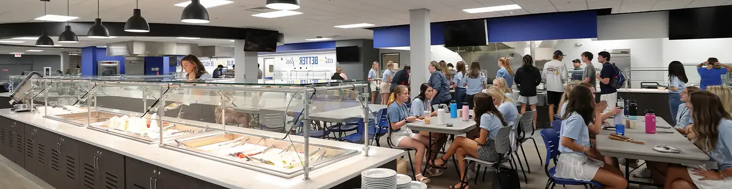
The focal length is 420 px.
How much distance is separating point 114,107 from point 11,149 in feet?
6.56

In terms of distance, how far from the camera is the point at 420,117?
15.6 feet

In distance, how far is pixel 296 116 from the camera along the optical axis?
92.5 inches

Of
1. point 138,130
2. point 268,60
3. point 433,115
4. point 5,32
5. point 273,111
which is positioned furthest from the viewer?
point 268,60

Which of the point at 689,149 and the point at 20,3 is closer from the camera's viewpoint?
the point at 689,149

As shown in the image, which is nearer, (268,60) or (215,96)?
(215,96)

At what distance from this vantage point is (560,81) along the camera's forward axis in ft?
24.8

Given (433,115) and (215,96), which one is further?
(433,115)

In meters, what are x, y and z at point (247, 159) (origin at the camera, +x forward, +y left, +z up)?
(2.56, 0.72, -0.40)

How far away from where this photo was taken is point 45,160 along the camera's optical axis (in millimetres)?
4151

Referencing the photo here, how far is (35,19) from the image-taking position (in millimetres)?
8322

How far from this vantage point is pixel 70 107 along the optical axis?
4823mm

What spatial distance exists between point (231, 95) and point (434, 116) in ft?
9.00

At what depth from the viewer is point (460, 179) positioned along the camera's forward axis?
4.12 m

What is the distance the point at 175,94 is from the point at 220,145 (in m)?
0.57

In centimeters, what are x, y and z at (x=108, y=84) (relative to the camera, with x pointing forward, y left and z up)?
(405, 247, 10)

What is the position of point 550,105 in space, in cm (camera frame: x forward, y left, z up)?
(781, -343, -20)

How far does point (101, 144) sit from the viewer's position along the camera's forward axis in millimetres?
3208

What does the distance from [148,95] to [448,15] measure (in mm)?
6126

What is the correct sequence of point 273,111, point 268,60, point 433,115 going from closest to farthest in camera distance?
1. point 273,111
2. point 433,115
3. point 268,60

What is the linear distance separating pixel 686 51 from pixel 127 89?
10.9 metres

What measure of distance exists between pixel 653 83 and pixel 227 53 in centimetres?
1564

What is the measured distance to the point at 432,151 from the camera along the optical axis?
447 cm
